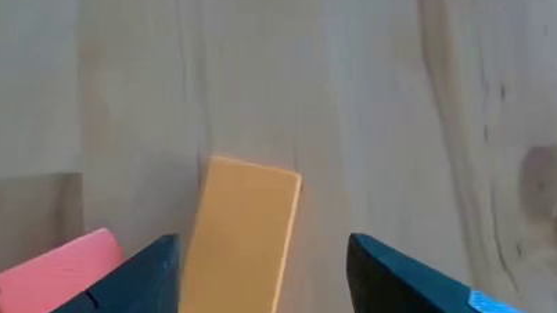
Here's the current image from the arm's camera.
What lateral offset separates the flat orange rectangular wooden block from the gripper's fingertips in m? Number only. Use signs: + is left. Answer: 0.007
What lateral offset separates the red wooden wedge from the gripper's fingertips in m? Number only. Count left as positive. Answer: 0.063
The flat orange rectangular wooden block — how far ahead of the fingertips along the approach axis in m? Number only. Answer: 0.015
